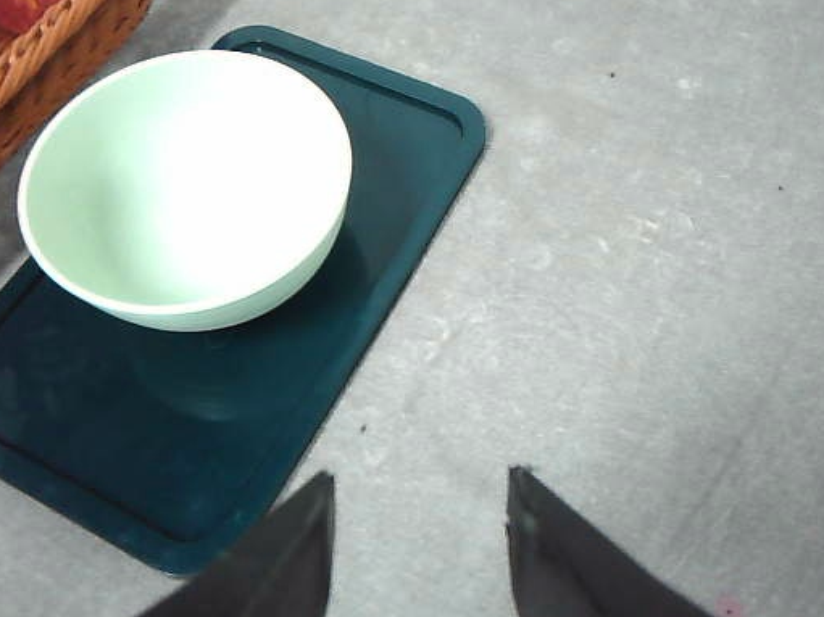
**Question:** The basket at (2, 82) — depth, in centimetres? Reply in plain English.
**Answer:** The range from the camera to the basket at (2, 82) is 32.3 cm.

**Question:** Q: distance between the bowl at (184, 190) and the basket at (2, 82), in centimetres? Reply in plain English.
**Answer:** The distance separating the bowl at (184, 190) and the basket at (2, 82) is roughly 8.8 cm.

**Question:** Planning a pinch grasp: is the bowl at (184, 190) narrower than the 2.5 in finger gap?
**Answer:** Nope

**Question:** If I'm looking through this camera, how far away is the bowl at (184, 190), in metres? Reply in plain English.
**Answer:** Measured from the camera, the bowl at (184, 190) is 0.351 m away.

